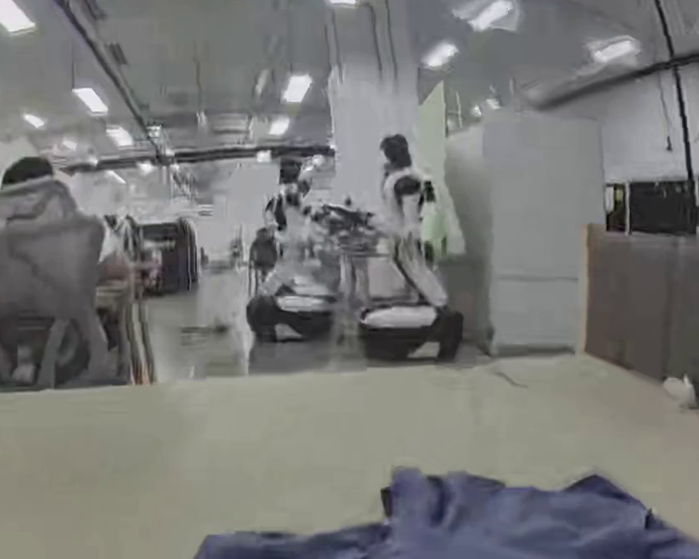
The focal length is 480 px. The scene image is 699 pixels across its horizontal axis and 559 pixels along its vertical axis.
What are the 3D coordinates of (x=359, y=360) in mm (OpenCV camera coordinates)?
(72, 547, 3256)

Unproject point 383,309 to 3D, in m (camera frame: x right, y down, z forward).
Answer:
(0.234, 0.200, 3.308)

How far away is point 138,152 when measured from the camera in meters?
7.315

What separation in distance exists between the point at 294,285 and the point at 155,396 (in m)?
3.292

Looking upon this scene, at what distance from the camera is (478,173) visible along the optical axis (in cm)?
354.5

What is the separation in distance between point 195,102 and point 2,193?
7.336 m

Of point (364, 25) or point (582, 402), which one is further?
point (364, 25)

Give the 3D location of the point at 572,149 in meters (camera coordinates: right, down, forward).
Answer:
(1.689, -1.008, 3.378)

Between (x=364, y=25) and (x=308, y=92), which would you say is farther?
(x=308, y=92)

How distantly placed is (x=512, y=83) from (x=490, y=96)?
1.912ft

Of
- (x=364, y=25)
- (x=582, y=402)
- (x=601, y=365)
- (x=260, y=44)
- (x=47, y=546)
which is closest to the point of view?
(x=47, y=546)

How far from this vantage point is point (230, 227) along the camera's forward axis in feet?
25.004

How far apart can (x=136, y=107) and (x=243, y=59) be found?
197.1cm

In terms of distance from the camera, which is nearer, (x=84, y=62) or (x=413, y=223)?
(x=413, y=223)

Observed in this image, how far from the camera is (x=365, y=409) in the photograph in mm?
870

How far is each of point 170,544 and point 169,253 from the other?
23.532 ft

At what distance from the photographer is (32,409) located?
2.665ft

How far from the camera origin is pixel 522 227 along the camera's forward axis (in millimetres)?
3376

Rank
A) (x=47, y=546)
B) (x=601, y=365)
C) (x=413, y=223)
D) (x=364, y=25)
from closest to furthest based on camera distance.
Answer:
(x=47, y=546), (x=601, y=365), (x=413, y=223), (x=364, y=25)

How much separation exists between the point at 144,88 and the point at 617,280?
314.84 inches

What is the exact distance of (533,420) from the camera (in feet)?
2.688

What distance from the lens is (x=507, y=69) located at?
8.271 meters

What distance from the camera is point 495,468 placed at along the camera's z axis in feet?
2.038
